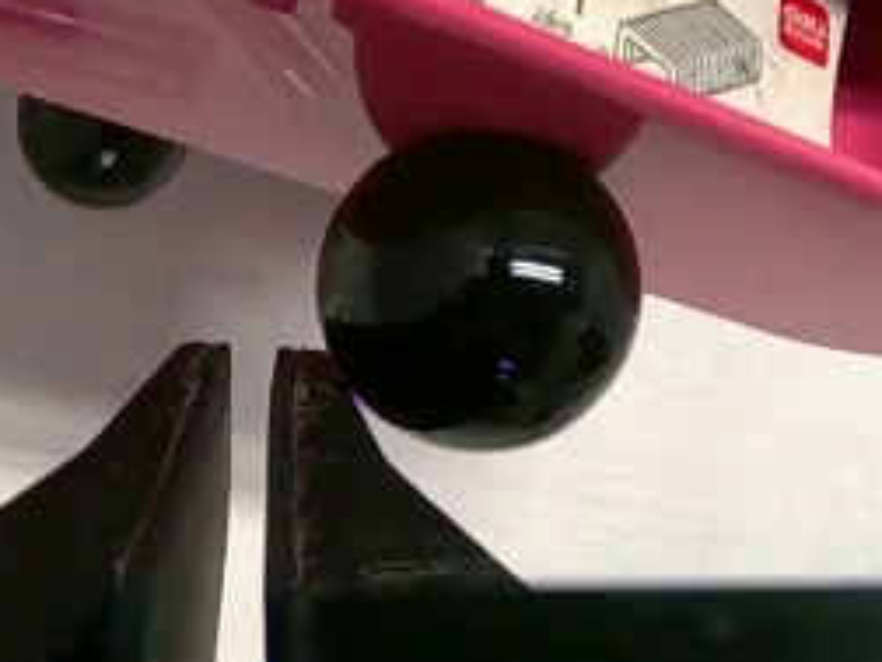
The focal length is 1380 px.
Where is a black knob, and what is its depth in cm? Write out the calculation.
Pixel: (477, 264)
Endpoints: (320, 292), (638, 292)
Apparent span = 638 - 320 = 318 px
Actual span ≈ 2.8 cm
Depth = focal length * actual span / apparent span = 1380 * 2.8 / 318 = 12.2 cm
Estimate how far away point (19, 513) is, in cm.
9.7
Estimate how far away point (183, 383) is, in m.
0.129
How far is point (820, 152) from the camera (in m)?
0.124
